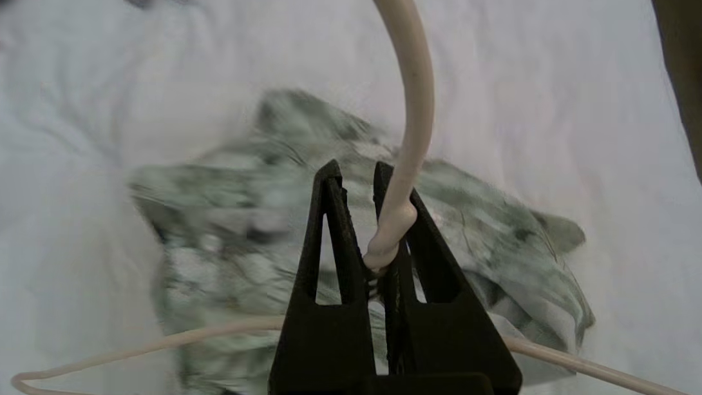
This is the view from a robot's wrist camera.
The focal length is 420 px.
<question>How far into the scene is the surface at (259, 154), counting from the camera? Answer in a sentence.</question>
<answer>Along the camera's viewing axis, the surface at (259, 154) is 0.343m out.</answer>
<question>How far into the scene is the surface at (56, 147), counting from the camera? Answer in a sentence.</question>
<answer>Along the camera's viewing axis, the surface at (56, 147) is 0.406m out.</answer>
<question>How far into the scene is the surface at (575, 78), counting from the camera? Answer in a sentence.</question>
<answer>Along the camera's viewing axis, the surface at (575, 78) is 0.427m out.</answer>
